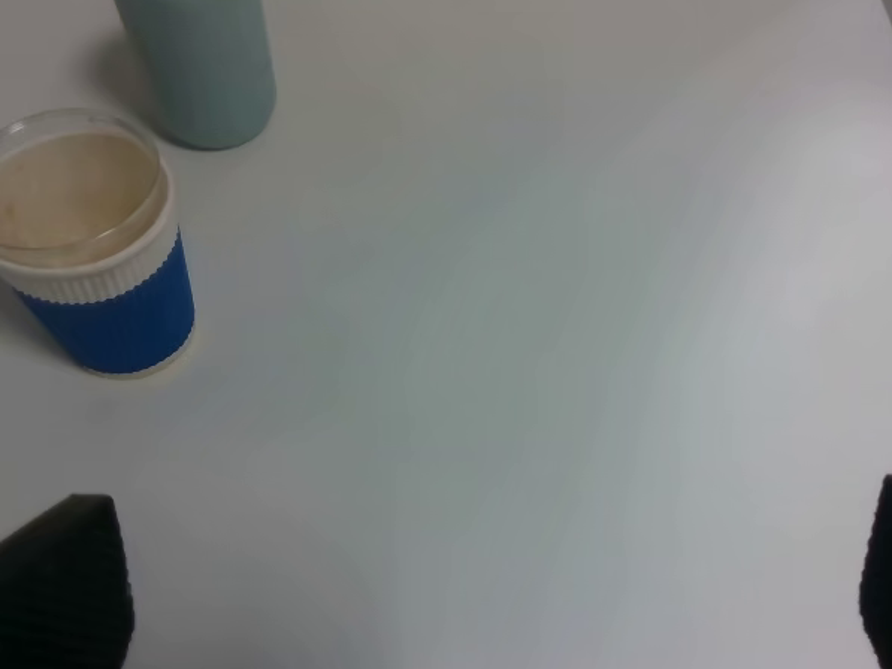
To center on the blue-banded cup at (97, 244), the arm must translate left.
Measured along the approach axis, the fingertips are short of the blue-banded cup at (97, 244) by 20.3 cm.
